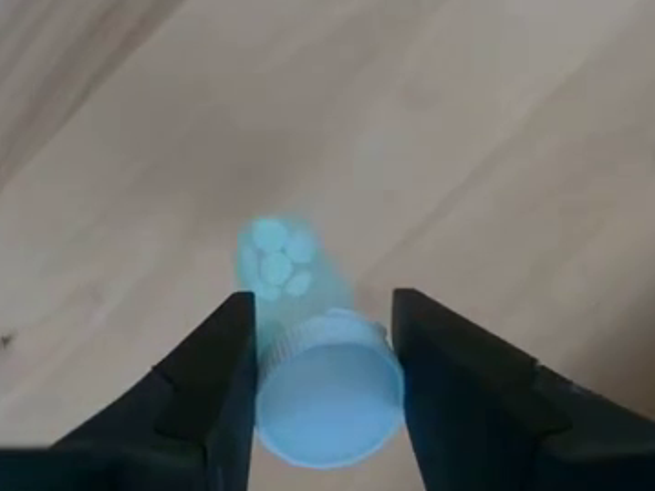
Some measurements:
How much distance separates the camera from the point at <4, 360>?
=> 16.4 centimeters
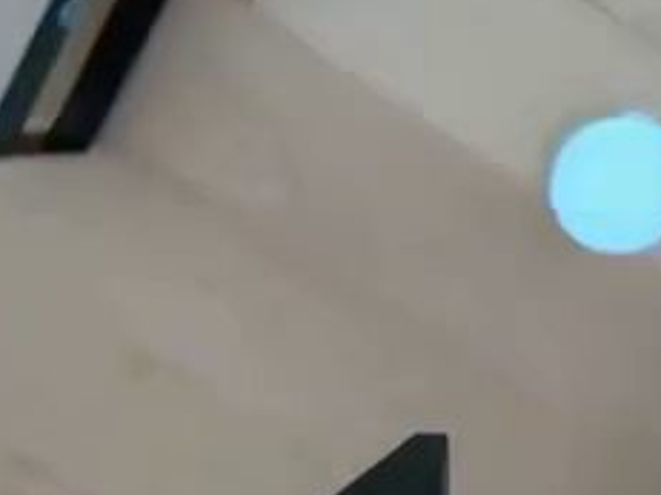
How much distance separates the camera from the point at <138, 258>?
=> 26.4 centimeters
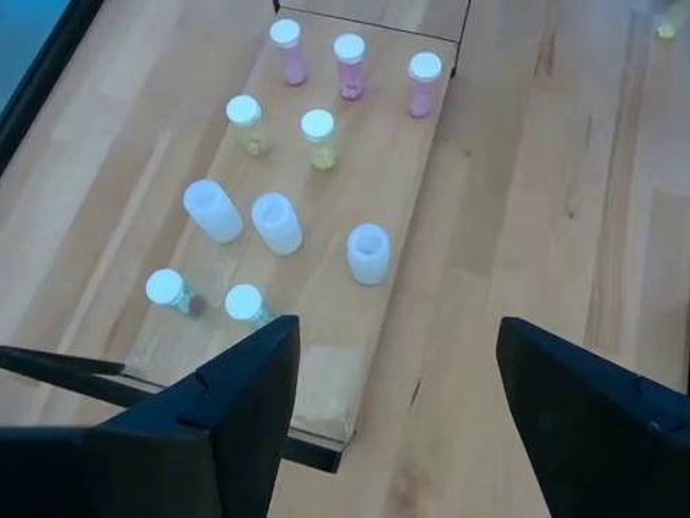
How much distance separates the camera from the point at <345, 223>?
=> 42.2 centimeters
